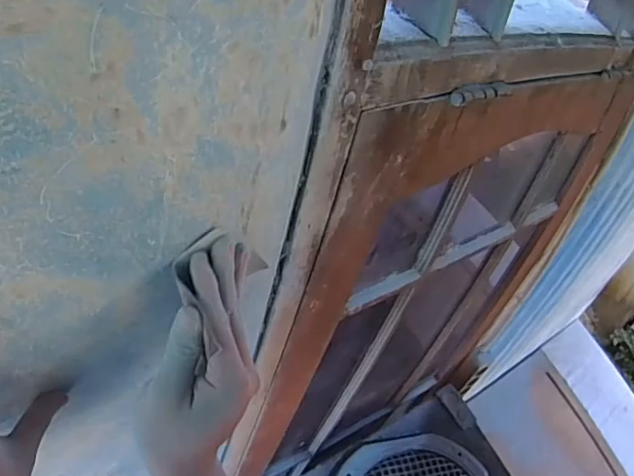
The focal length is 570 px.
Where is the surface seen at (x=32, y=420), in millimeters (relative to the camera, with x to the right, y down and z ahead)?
(-197, 127, 345)

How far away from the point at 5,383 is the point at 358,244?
1.031 ft

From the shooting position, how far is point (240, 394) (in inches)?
13.79

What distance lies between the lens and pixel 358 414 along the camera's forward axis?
1.430 m

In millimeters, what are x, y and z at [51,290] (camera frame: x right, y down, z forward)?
(-149, 28, 293)

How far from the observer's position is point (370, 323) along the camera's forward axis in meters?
0.685

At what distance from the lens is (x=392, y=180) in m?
0.458

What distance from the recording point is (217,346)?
34.2 cm

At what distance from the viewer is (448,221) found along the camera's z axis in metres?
0.587

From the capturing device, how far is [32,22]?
188mm

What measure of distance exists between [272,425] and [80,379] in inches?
15.25

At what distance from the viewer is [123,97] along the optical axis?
0.794 ft

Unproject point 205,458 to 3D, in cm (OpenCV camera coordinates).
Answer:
(-7.0, 14.5, 34.9)

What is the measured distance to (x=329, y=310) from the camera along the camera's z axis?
562 mm
